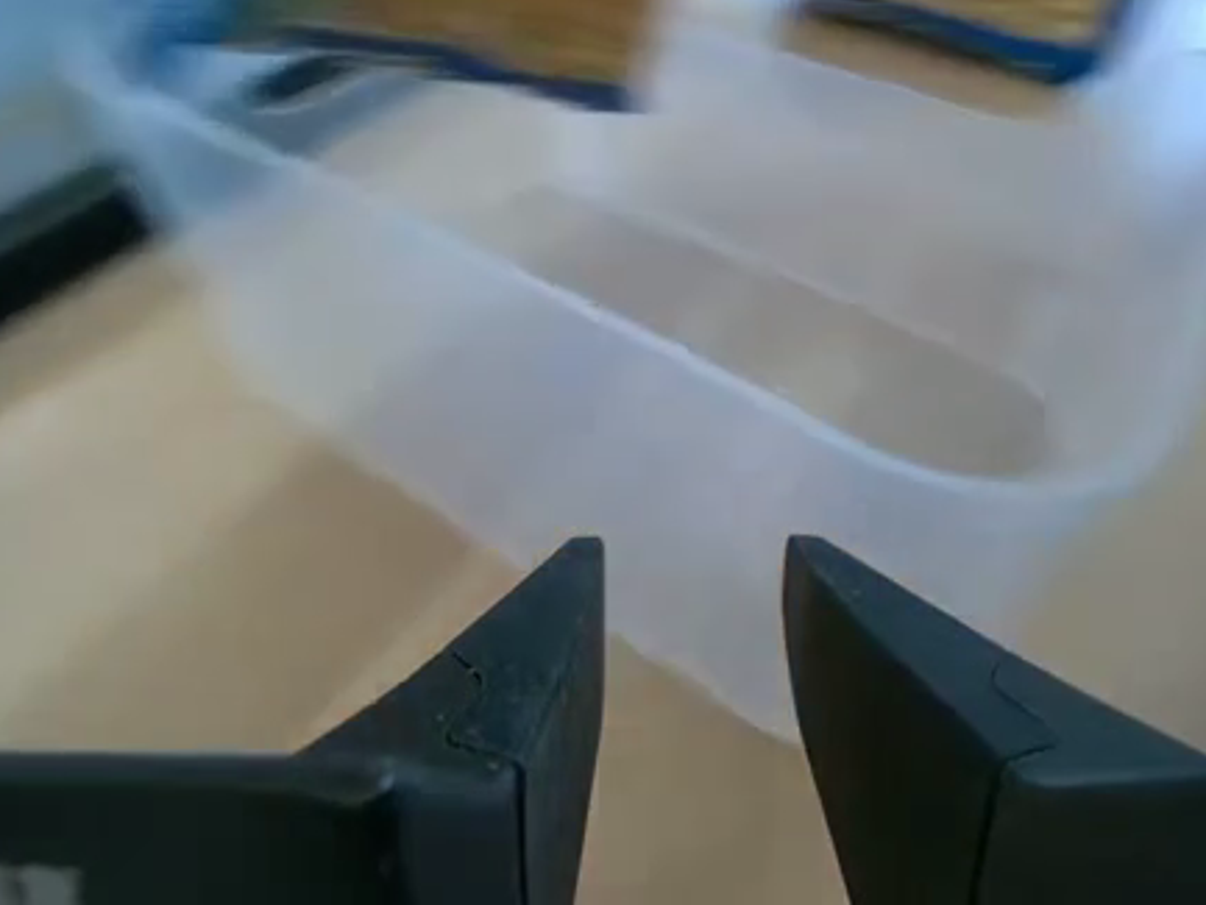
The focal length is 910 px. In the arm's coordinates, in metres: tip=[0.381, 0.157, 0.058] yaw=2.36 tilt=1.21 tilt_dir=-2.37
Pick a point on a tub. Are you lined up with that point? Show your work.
Tub: at (823, 377)
Where the gripper would land, going straight down: (654, 818)
Offset right in the picture: about 0.047 m
Offset up in the picture: about 0.110 m
Picture right, in the arm's axes = (cos(yaw), sin(yaw)) = (cos(2.36), sin(2.36)) = (-0.710, 0.704)
Picture up, in the arm's axes = (-sin(yaw), cos(yaw)) = (-0.704, -0.710)
Move = offset right * picture right + offset up * picture up = 0.047 * (-0.710, 0.704) + 0.110 * (-0.704, -0.710) = (-0.111, -0.045) m
New position = tip + move = (0.381, 0.157) + (-0.111, -0.045) = (0.270, 0.112) m
Length of the move = sqrt((-0.111)^2 + (-0.045)^2) = 0.120 m
Lined up (within 0.02 m)? 0.120 >= 0.02, so no
